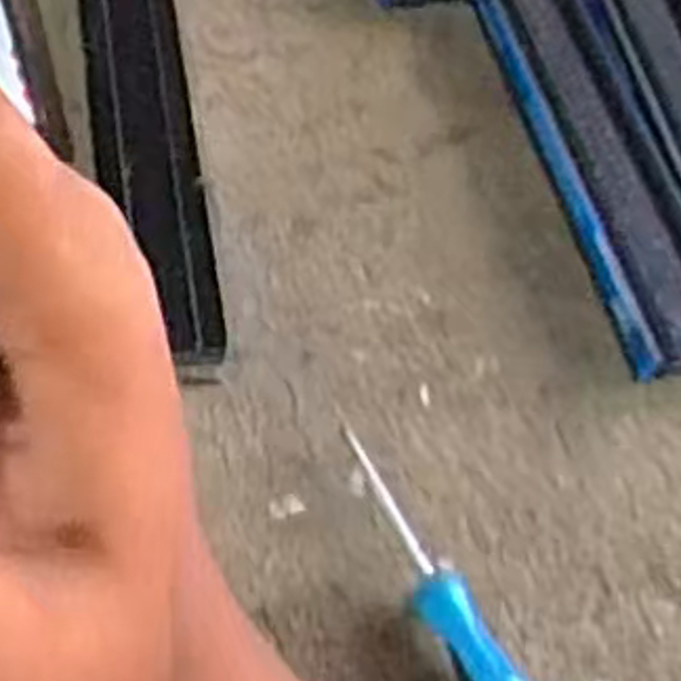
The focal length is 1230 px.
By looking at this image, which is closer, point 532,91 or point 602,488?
point 602,488

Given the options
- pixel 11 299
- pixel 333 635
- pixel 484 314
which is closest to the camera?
pixel 11 299

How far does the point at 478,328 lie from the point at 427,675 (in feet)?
0.701

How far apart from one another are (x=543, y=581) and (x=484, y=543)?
0.037 m

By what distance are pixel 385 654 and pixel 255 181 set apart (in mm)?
311

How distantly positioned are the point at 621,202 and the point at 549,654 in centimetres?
28.6

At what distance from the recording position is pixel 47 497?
0.560 ft

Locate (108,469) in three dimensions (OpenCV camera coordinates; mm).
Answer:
(-33, 18, 174)

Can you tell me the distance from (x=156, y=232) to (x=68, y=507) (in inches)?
23.62

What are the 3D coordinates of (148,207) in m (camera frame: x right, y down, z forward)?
(-0.121, -0.084, 0.764)

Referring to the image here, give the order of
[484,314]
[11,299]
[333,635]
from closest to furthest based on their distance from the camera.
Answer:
1. [11,299]
2. [333,635]
3. [484,314]

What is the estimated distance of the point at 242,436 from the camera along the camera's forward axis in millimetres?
734

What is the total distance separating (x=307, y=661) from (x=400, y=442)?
0.447ft

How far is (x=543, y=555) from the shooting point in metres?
0.725

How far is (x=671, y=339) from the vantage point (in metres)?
0.779

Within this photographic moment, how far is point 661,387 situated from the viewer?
778 millimetres

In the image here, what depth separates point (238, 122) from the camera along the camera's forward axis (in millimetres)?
834

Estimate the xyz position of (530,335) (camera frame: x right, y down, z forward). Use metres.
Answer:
(0.116, -0.005, 0.786)

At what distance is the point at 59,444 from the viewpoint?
0.171m

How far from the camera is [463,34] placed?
88.9cm

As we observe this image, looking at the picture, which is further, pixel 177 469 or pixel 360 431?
pixel 360 431

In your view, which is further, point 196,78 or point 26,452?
point 196,78
